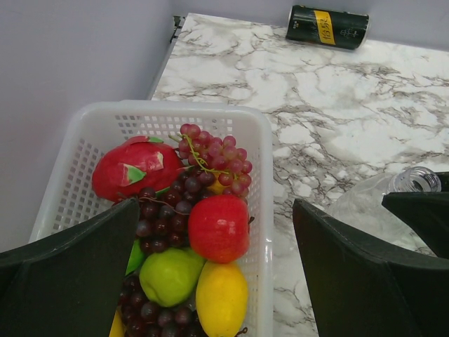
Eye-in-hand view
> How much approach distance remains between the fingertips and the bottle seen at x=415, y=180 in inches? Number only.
1.8
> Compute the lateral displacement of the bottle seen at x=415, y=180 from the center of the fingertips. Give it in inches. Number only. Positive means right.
5.9
